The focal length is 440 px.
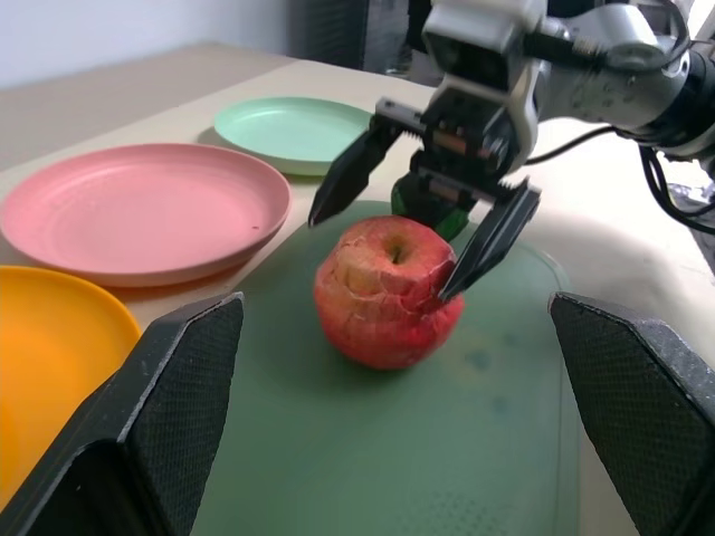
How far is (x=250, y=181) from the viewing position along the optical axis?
14.76 inches

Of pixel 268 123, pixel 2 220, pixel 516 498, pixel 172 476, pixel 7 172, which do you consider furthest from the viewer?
pixel 268 123

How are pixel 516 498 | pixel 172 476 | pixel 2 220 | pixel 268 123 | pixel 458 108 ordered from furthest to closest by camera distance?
pixel 268 123
pixel 2 220
pixel 458 108
pixel 516 498
pixel 172 476

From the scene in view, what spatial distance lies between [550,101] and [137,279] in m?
0.267

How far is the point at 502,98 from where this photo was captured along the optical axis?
0.221m

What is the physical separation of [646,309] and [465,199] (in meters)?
0.163

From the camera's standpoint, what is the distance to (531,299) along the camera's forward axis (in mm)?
297

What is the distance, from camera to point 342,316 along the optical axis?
0.679ft

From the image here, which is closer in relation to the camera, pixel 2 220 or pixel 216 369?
pixel 216 369

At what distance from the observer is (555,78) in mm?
254

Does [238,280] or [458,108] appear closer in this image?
[458,108]

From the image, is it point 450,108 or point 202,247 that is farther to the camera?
point 202,247

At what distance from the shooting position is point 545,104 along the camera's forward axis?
0.875 ft

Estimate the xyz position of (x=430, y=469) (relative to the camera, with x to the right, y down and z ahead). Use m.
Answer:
(0.032, 0.089, 0.195)

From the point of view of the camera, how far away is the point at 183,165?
387mm

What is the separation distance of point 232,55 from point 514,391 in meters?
0.777

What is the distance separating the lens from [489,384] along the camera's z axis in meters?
0.237

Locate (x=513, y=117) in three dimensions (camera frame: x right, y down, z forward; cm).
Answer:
(8.0, -7.8, 22.6)

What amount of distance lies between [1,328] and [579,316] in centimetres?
26.4

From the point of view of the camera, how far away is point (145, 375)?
0.063 m

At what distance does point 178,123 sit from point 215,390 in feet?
1.588

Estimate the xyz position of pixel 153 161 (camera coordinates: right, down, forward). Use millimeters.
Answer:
(-178, -94, 382)

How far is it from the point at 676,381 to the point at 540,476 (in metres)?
0.161
